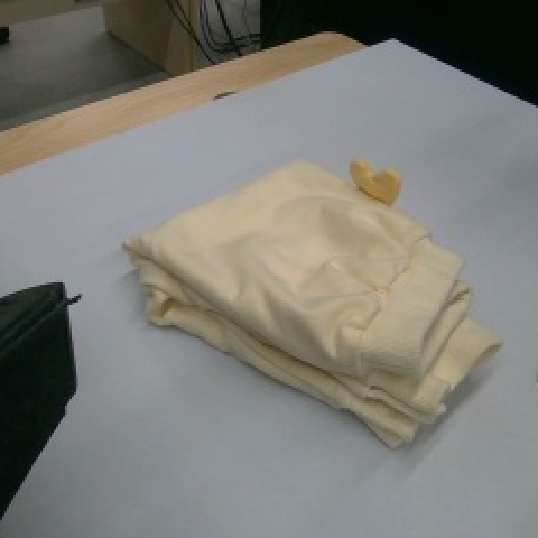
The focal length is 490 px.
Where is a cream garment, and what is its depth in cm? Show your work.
Position in the image: (303, 274)
Edge pixels: (180, 215), (470, 367)
Size in the image = √((470 - 180)² + (367 - 215)²) = 327 px
Real size ≈ 19.8 cm
Depth = focal length · real size / size in the image = 490 · 19.8 / 327 = 29.7 cm
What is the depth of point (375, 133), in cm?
47.1
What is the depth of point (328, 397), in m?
0.26
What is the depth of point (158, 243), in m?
0.30
